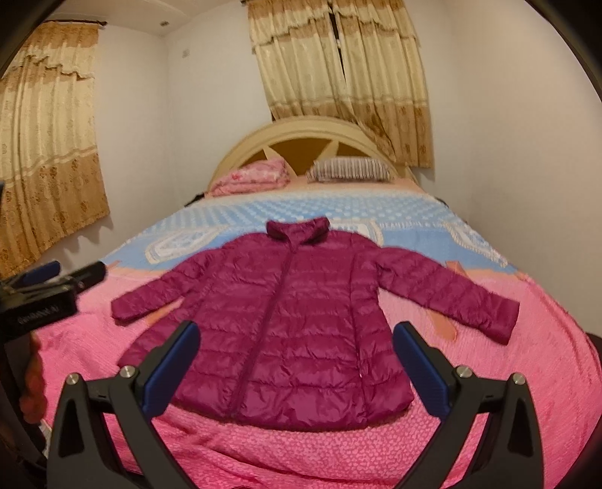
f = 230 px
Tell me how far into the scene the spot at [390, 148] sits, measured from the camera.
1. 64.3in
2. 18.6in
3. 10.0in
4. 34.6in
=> 1
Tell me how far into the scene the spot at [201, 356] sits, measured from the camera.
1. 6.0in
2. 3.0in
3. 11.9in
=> 3
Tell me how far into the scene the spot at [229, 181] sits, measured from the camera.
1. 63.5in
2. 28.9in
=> 1
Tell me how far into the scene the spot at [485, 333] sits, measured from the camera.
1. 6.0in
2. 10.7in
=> 2
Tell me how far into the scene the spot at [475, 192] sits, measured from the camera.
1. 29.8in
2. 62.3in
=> 2
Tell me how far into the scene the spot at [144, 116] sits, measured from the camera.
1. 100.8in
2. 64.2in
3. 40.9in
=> 2
